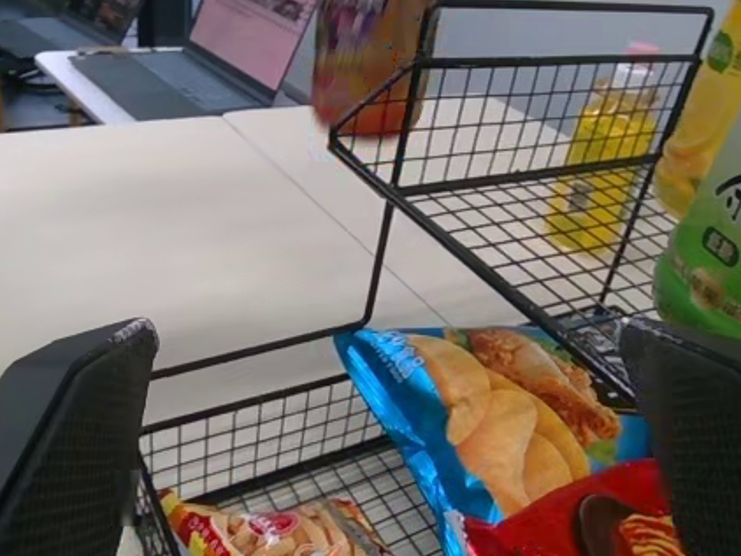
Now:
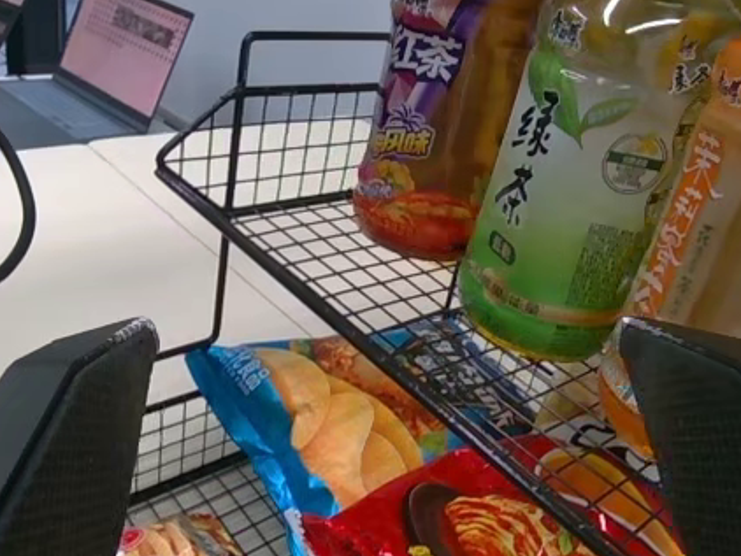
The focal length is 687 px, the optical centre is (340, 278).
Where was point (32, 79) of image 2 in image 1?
[163, 51]
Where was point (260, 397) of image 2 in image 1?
[414, 386]
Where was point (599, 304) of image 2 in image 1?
out of view
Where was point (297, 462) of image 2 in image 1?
[453, 458]
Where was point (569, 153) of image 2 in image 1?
out of view
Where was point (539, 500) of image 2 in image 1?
out of view
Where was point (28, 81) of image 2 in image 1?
[160, 53]
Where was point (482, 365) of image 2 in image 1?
hidden
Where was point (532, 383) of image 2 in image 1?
hidden
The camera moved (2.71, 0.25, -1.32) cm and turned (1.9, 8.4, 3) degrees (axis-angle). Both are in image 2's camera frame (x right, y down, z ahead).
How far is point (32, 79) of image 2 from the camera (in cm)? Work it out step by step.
Match in image 1: (163, 51)
Lens distortion: small
Without the rotation = (163, 51) rotated by (-1.9, -8.4, -3) degrees = (41, 78)
Parallax in x = 41 − 32 = 9 px, too small to triangulate
Depth by eye ≈ 126.7 cm
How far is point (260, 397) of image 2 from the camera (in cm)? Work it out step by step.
Match in image 1: (414, 386)
Lens distortion: small
Without the rotation = (414, 386) rotated by (-1.9, -8.4, -3) degrees = (319, 407)
Parallax in x = 319 − 260 = 59 px
Pixels from centre = 319 − 340 = -21 px
Depth = (focal length × move right − pixels from centre × move ahead) / parallax = (687 × 2.71 − (-21) × (-1.32)) / 59 = (1861.77 − 27.72) / 59 = 1834.05 / 59 = 31.1 cm
